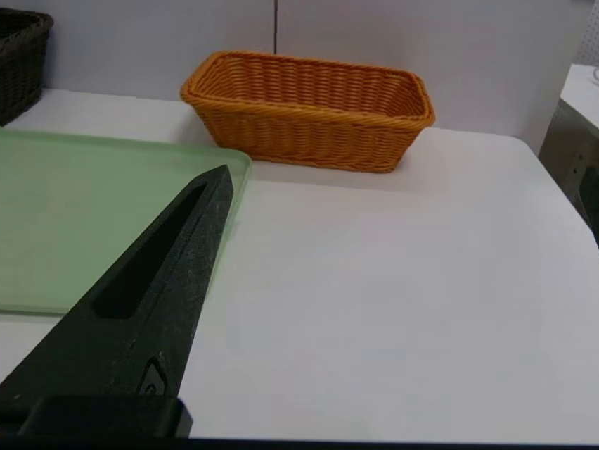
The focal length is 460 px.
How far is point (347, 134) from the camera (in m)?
0.532
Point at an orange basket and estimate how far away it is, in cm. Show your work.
Position in the image: (311, 126)
Edges: (181, 96), (428, 127)
Size in pixels = sqrt((428 - 181)**2 + (127 - 96)**2) = 249 px
True size ~ 27.5 cm
Depth = focal length * true size / size in pixels = 460 * 27.5 / 249 = 50.8 cm
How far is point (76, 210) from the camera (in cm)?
43.9
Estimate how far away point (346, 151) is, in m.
0.554
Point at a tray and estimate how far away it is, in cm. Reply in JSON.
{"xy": [16, 210], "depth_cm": 42.8}
